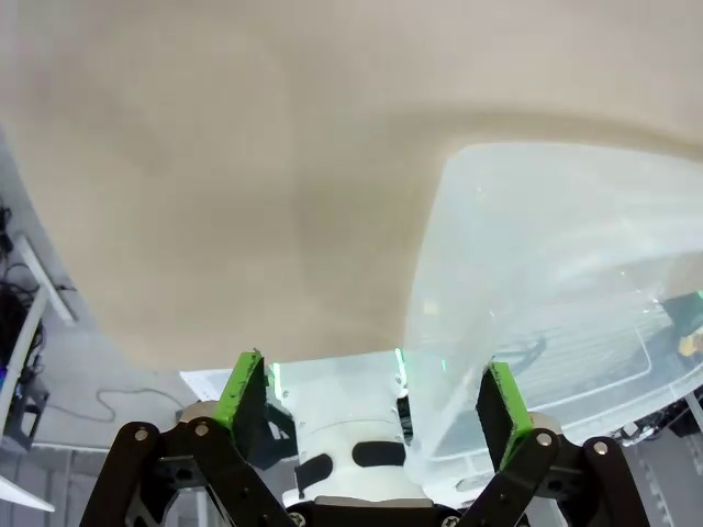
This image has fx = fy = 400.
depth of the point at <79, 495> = 209.4 cm.
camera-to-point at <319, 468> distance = 33.1 cm.
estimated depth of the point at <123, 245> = 19.2 cm.
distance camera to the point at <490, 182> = 19.8 cm.
